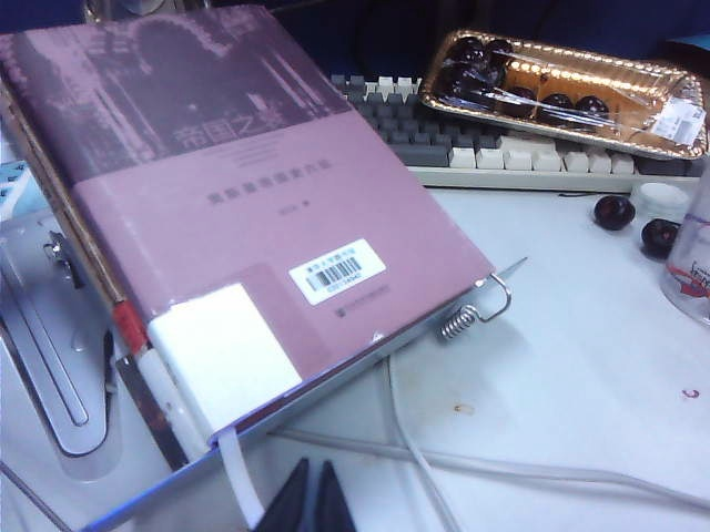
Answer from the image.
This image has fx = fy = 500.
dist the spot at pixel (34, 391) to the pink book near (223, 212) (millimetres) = 146
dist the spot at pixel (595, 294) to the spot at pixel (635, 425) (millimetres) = 99
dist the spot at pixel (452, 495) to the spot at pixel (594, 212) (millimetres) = 267
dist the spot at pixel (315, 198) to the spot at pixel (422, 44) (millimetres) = 443
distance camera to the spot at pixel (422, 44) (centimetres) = 59.5
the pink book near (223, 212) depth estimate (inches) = 8.3
